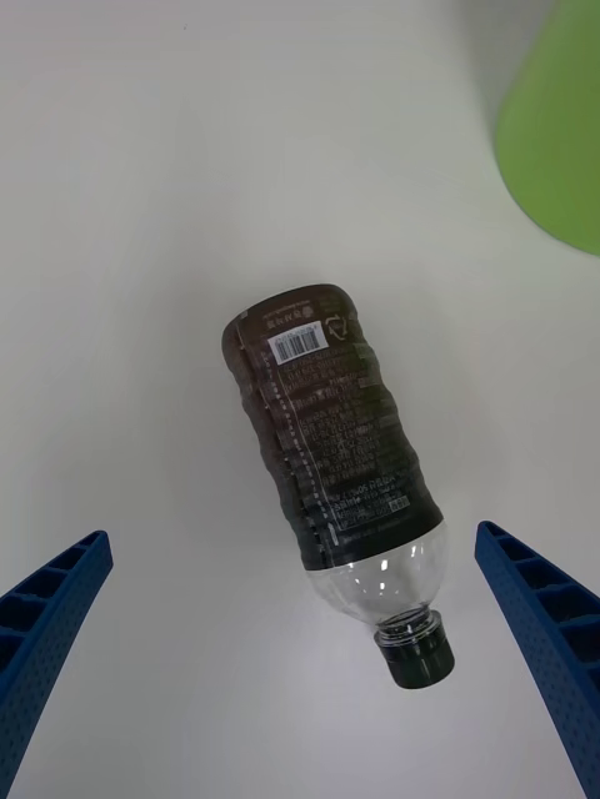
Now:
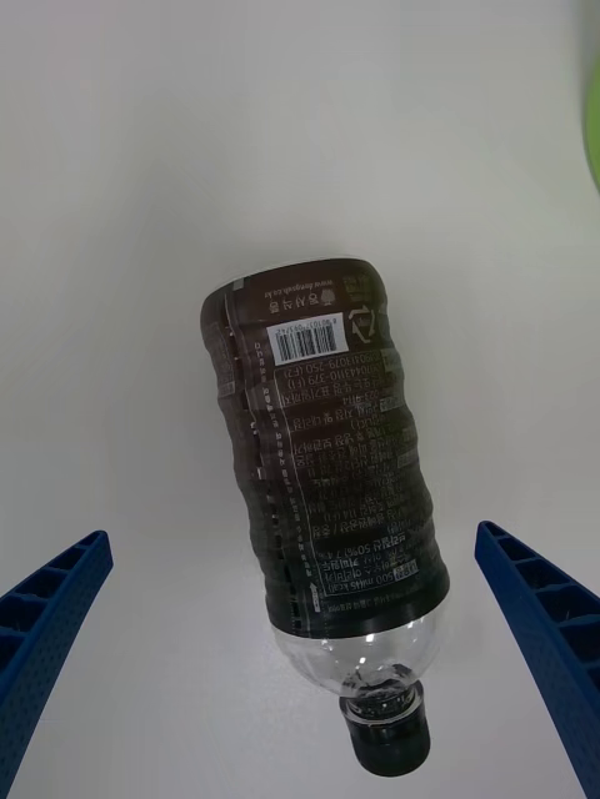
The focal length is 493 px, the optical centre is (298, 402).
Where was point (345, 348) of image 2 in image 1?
[326, 345]
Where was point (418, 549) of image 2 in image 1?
[407, 488]
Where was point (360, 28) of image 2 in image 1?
[312, 128]
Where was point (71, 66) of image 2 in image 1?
[109, 194]
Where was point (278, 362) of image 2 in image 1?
[279, 362]
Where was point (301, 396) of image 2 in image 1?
[299, 383]
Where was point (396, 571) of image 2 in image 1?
[392, 504]
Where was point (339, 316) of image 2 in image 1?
[318, 323]
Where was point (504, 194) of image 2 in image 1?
[444, 224]
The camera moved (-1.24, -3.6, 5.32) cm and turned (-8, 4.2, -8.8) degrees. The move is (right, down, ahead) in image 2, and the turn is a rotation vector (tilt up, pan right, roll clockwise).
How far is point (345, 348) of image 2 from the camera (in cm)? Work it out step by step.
In image 1: (326, 345)
Lens distortion: small
Corrected for the turn = (326, 345) rotated by (8, -4.2, 8.8) degrees = (304, 276)
Shift in y = 276 - 348 = -72 px
Pixels from centre = 276 - 402 = -126 px
Depth = (focal length × move down - pixels from centre × move ahead) / shift = (493 × (-3.6) - (-126) × 5.32) / (-72) = (-1774.8 - (-670.32)) / (-72) = -1104.48 / (-72) = 15.3 cm
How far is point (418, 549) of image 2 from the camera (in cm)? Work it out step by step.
In image 1: (407, 488)
Lens distortion: small
Corrected for the turn = (407, 488) rotated by (8, -4.2, 8.8) degrees = (360, 430)
Shift in y = 430 - 549 = -119 px
Pixels from centre = 430 - 402 = 28 px
Depth = (focal length × move down - pixels from centre × move ahead) / shift = (493 × (-3.6) - 28 × 5.32) / (-119) = (-1774.8 - 148.96) / (-119) = -1923.76 / (-119) = 16.2 cm
